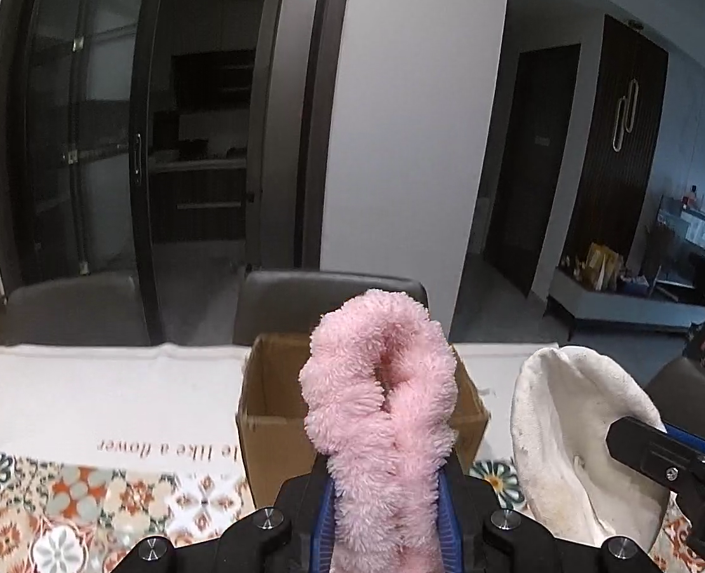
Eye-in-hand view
Tell me the distance from the camera to the spot at (587,444). (Unit: feet) 0.5 ft.
At what distance from the camera does the spot at (131,435) appear (feet)? 1.5 ft.
What depth does the camera see the spot at (439,155) at (feet)? 4.5 ft.
How far away from the viewer does the spot at (591,192) sit (feet)? 7.3 ft.
